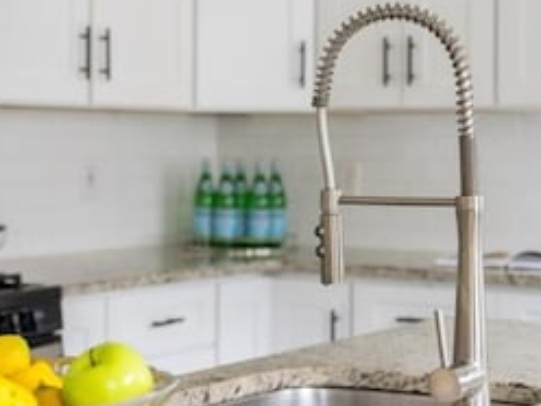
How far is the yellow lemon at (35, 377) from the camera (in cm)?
120.4
